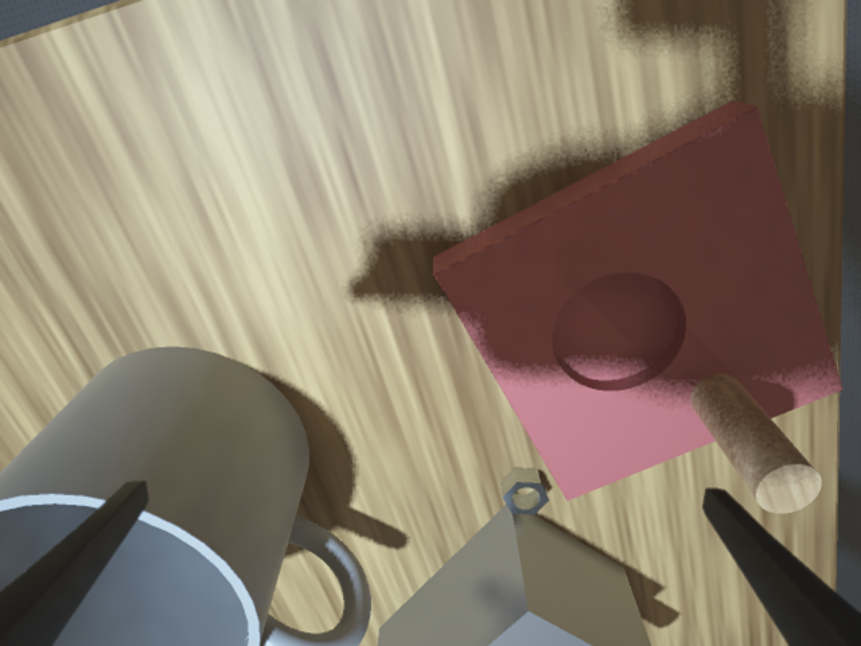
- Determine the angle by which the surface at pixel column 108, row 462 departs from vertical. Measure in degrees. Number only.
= 0
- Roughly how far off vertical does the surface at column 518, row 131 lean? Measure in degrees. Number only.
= 90
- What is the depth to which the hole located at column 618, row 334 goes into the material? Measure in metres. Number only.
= 0.007
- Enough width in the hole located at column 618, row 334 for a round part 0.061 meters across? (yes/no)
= no
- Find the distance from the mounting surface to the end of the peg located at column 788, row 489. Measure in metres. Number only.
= 0.047
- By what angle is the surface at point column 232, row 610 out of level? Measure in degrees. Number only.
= 90
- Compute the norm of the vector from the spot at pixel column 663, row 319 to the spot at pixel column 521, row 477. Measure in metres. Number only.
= 0.081
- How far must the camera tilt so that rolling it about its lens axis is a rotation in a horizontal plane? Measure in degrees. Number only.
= 26
